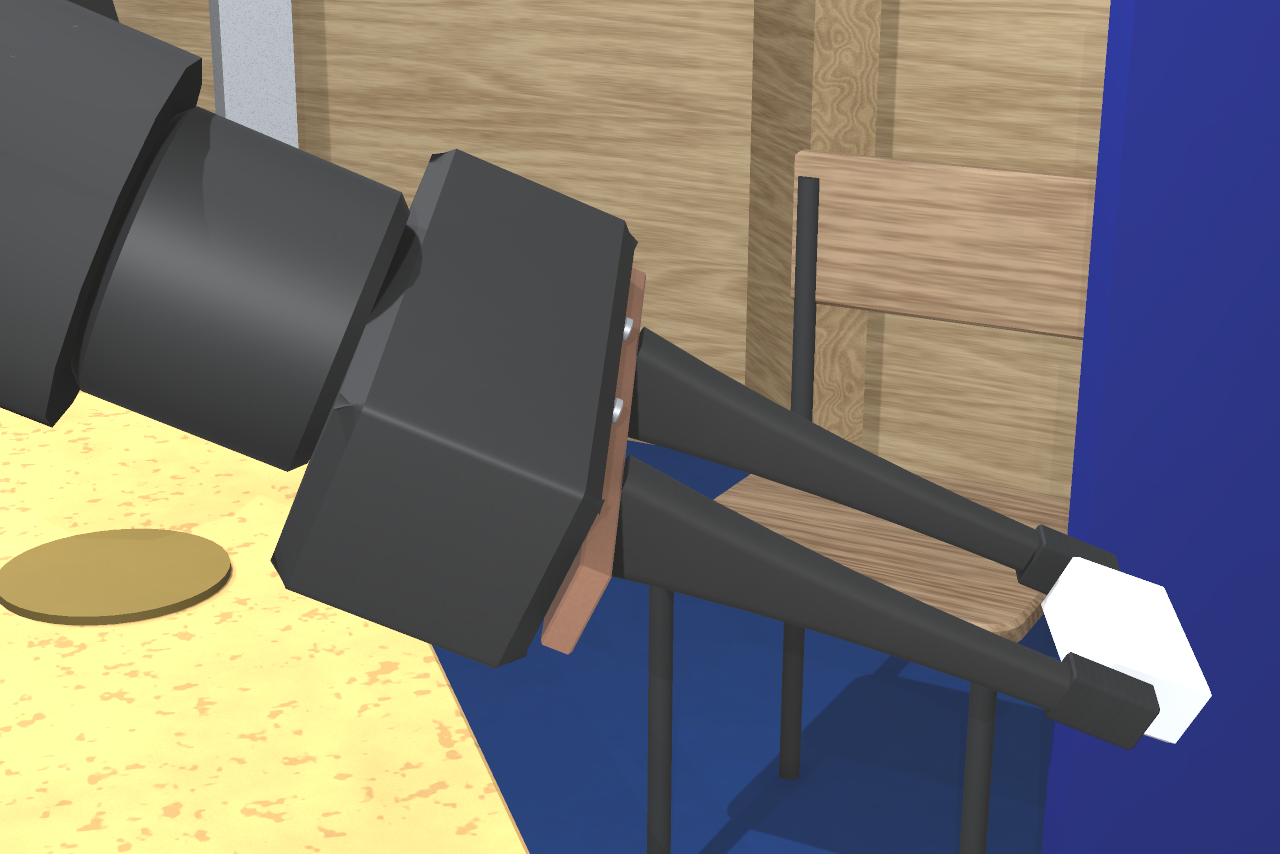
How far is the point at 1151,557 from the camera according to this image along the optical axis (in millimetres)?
2009

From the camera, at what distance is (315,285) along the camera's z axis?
351 mm

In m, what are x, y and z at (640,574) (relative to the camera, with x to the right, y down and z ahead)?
(0.000, 0.028, 0.369)

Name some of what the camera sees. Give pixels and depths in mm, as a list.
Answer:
- block [1128,638]: 397 mm

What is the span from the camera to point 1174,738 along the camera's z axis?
40.0cm

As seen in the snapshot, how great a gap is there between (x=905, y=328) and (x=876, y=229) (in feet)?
4.18

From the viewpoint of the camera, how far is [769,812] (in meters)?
2.52

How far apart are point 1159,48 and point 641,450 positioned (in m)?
2.16

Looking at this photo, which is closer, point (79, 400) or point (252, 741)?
point (252, 741)

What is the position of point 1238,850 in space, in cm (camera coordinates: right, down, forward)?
(67.2, 47.5, 216.6)

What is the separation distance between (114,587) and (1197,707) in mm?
547

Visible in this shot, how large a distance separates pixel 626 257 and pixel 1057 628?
0.402 feet

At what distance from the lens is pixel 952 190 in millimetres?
2278

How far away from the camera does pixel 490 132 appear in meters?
3.91

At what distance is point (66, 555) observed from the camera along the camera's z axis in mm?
858

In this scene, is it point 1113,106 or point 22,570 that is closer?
point 22,570

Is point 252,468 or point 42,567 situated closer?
point 42,567

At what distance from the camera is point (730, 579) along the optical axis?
369 mm
